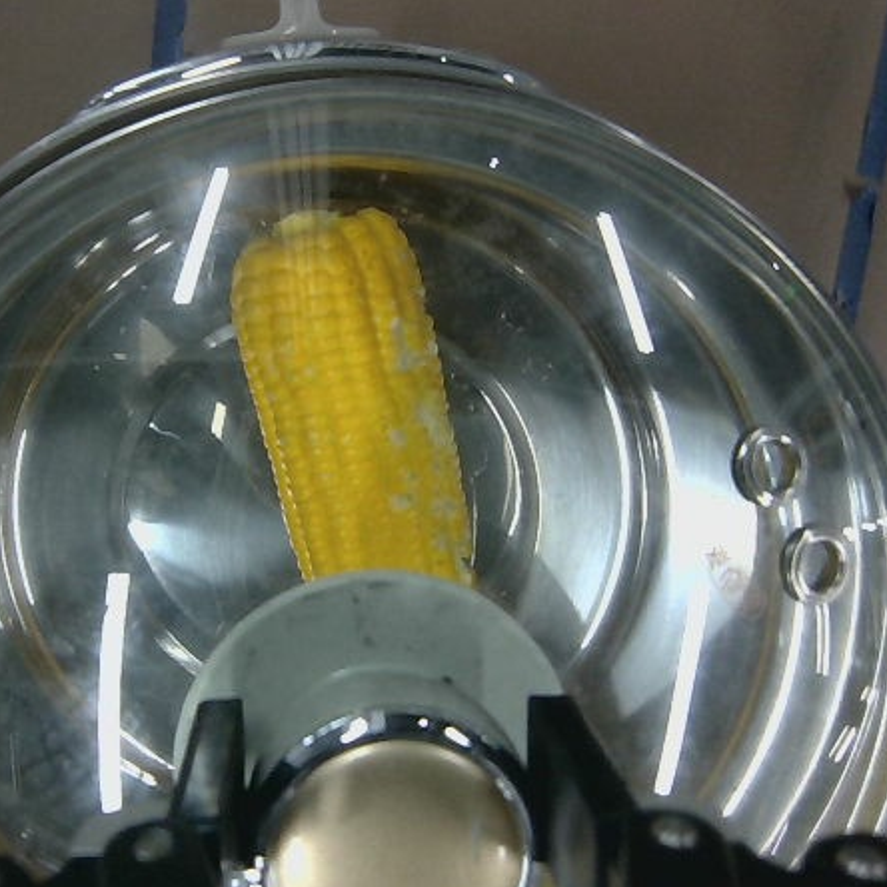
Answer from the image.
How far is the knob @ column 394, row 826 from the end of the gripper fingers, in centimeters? Roughly 2.6 centimeters.
